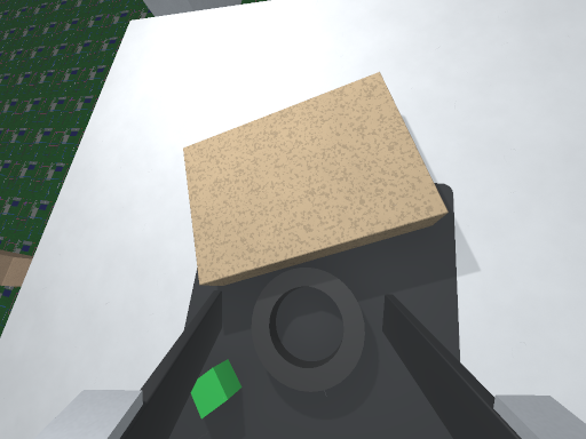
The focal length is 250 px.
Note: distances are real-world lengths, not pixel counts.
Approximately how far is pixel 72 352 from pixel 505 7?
723mm

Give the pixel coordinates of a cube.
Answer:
[214,388]

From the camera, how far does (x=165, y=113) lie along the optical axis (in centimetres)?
40.8

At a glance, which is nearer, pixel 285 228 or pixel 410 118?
pixel 285 228

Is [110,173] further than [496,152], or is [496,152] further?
[110,173]

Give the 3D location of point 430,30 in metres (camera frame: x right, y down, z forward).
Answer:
(0.187, -0.256, 0.334)

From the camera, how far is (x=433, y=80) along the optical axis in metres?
0.31

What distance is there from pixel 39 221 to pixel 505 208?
2429mm

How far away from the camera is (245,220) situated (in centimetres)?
26.4

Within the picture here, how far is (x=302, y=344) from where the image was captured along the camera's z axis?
265 millimetres

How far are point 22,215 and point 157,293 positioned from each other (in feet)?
7.39

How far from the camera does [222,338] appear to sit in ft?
0.94

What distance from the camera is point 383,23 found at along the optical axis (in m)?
0.35

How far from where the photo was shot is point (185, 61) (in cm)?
43.1

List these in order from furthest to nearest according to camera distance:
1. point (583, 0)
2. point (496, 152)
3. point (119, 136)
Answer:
point (119, 136) > point (583, 0) > point (496, 152)

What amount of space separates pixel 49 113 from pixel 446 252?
2.88 m

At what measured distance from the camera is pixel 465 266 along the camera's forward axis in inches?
9.85

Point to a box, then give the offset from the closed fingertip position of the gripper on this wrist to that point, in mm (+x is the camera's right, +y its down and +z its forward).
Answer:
(307,184), offset (9, -88, 120)

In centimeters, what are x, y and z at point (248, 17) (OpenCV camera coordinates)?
(-7.6, -34.7, 42.3)
